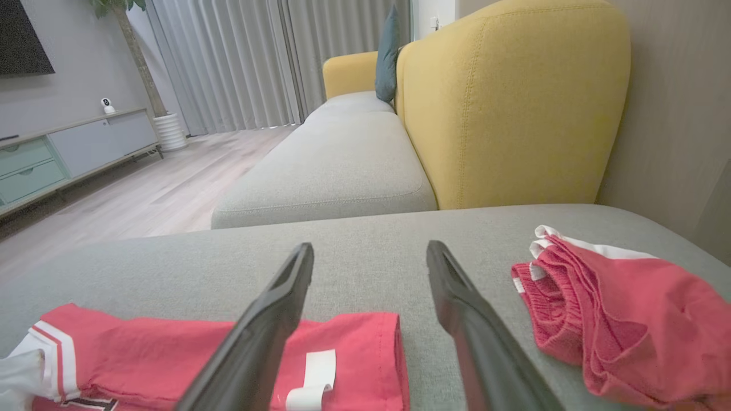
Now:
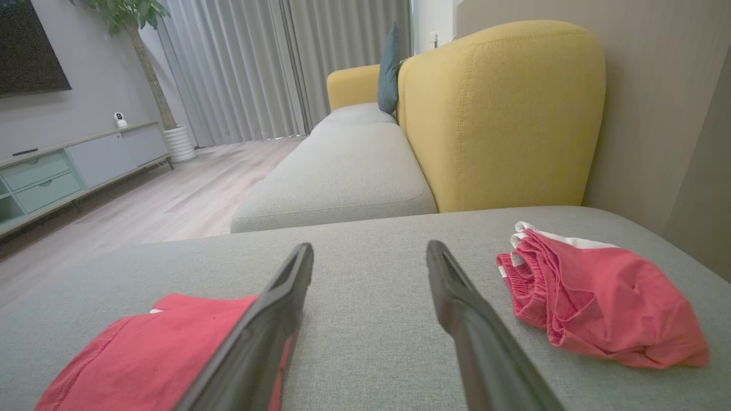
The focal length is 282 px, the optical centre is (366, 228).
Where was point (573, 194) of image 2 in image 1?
[588, 191]
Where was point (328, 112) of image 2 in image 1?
[323, 100]
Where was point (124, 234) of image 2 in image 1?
[107, 226]
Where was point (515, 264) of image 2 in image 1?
[535, 277]
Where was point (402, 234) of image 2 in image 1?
[398, 236]
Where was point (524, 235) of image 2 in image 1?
[548, 243]
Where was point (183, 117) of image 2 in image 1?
[174, 104]
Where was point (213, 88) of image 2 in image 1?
[205, 74]
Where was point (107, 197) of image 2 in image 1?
[93, 186]
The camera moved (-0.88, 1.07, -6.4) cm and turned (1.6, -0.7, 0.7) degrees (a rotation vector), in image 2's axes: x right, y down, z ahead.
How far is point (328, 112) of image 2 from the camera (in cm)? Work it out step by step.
Match in image 1: (323, 100)
Lens distortion: small
Without the rotation = (323, 100) rotated by (-1.6, 0.7, -0.7) degrees = (326, 110)
Disparity in x = 326 - 328 = -2 px, too small to triangulate
Depth ≈ 364.8 cm
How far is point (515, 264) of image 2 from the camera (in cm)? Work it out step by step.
Match in image 1: (535, 277)
Lens distortion: small
Without the rotation = (535, 277) rotated by (-1.6, 0.7, -0.7) degrees = (541, 283)
Disparity in x = 541 - 515 = 26 px
Pixels from centre = 541 - 366 = 175 px
Depth = (focal length × move right - pixels from centre × move ahead) / disparity = (282 × (-0.88) - 175 × (-6.4)) / 26 = (-248.16 - (-1120)) / 26 = 871.84 / 26 = 33.5 cm
